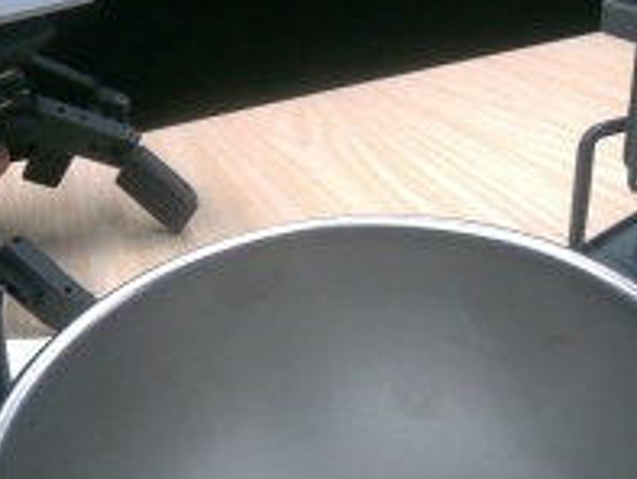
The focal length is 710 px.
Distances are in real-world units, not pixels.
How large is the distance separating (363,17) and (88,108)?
0.810 metres

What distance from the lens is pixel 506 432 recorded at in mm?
102

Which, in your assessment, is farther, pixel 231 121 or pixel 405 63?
pixel 405 63

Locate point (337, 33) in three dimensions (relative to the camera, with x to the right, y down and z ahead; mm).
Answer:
(28, -306, 1058)

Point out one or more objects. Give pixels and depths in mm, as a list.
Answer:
- cup (379, 412): 110 mm

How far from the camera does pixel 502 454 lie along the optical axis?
102mm

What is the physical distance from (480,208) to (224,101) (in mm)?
763

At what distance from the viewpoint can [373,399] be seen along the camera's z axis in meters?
0.109

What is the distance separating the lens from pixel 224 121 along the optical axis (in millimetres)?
455

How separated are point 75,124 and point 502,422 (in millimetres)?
257

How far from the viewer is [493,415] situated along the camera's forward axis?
0.103 meters

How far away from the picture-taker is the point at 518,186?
1.116ft

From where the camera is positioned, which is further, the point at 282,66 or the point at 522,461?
the point at 282,66

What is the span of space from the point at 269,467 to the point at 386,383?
22mm

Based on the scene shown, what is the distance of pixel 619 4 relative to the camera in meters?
0.210

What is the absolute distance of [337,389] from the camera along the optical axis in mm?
110

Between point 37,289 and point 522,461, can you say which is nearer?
point 522,461

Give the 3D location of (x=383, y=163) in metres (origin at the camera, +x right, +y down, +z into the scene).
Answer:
(0.034, -0.040, 0.376)
